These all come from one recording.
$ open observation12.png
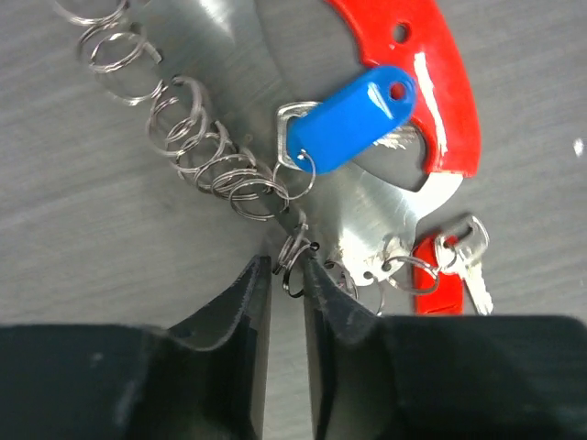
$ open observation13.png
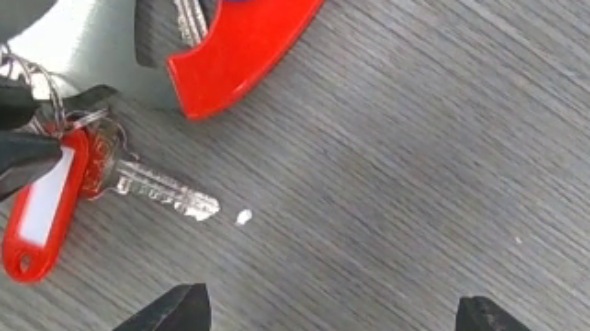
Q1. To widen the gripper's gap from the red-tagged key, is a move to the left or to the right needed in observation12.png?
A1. left

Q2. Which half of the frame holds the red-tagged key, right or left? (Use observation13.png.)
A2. left

